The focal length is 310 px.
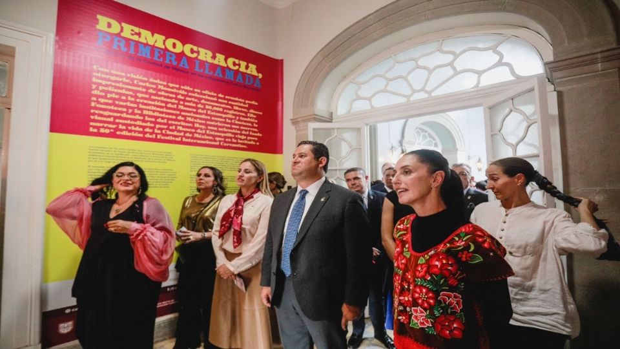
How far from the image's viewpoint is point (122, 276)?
2326mm

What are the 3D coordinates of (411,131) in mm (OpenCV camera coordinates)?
(2788, -1184, 8609)

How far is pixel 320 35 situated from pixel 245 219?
2.94 meters

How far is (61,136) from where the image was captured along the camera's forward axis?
2.64m

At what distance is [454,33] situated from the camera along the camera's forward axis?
140 inches

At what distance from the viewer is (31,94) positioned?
2.53 m

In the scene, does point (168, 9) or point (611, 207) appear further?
point (168, 9)

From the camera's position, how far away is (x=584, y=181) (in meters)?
2.32

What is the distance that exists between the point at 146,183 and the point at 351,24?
9.96 feet

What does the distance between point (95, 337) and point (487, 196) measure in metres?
3.59

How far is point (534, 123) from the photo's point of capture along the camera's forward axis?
102 inches

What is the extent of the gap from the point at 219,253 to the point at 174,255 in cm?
101

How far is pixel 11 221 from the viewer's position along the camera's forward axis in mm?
2396

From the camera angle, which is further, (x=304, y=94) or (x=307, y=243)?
(x=304, y=94)

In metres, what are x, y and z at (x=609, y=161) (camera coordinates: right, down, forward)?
(2.14, -0.09, 2.23)

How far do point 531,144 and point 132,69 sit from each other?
3.72 m

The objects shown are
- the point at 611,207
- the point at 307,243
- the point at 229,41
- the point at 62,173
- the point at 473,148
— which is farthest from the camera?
the point at 473,148

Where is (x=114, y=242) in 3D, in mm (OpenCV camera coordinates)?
(-1455, 507, 2324)

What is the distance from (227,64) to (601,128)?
3680mm

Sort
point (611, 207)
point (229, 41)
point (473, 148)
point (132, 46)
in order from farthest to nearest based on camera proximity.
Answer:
point (473, 148) → point (229, 41) → point (132, 46) → point (611, 207)

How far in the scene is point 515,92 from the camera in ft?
8.77

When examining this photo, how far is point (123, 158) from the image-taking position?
295 cm

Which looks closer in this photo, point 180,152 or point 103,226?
point 103,226
